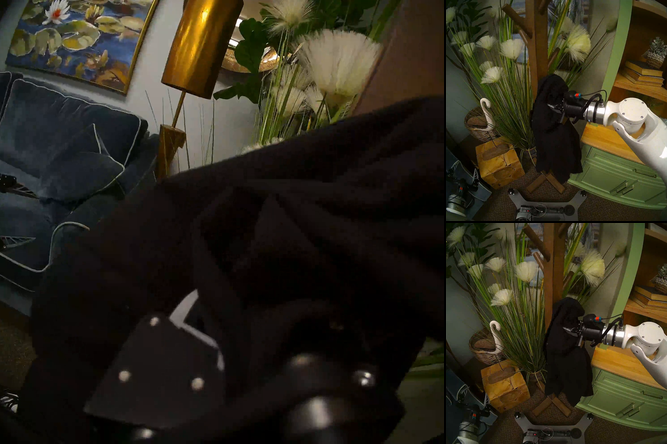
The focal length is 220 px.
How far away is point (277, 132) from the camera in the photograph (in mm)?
644

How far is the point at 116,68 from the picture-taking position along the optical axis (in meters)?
1.236

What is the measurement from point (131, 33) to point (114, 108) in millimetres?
527

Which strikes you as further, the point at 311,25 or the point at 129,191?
the point at 129,191

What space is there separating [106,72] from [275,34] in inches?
45.13

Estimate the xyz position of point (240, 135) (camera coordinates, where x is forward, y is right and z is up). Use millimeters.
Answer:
(1407, 111, 572)

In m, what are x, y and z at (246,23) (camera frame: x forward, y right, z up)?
(0.798, 0.090, 0.845)

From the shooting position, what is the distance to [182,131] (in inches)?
36.80

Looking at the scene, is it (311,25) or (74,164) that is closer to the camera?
(311,25)

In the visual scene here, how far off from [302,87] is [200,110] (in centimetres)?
89.9

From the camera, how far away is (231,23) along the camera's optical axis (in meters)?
0.726

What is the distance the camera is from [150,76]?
49.86 inches

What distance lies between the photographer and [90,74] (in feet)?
4.120

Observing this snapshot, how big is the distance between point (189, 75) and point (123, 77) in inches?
30.50

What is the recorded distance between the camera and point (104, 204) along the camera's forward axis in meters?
0.851

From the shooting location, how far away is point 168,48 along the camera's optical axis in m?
1.184

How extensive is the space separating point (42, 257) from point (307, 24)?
1223 mm

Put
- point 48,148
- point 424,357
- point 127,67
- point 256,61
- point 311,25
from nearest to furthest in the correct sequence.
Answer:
point 424,357 → point 311,25 → point 256,61 → point 48,148 → point 127,67

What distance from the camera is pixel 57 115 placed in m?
1.040

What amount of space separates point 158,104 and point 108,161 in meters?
0.657

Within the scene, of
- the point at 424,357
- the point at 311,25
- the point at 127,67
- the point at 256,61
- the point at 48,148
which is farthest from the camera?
the point at 127,67

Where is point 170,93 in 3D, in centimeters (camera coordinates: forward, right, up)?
(130.9, -33.0, 80.3)

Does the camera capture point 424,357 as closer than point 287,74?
Yes
